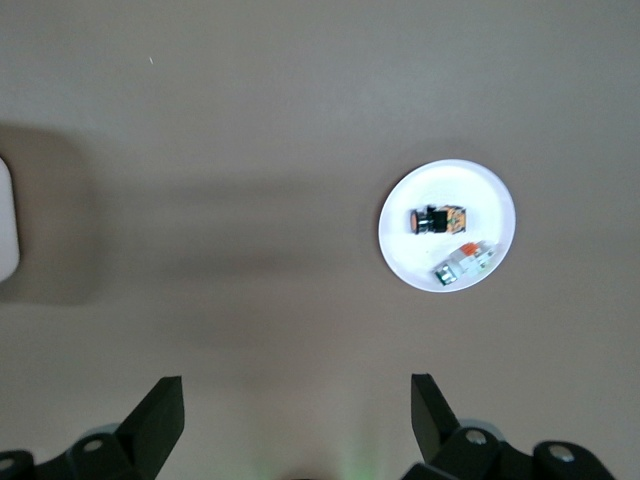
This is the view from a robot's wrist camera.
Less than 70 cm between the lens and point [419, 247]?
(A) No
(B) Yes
B
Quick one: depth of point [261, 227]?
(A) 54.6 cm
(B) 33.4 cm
A
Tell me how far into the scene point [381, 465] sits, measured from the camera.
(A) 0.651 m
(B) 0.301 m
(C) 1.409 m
A
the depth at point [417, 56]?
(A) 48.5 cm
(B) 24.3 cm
A
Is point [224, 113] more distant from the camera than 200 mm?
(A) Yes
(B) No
A
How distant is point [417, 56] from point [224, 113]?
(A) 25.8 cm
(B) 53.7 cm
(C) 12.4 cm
A
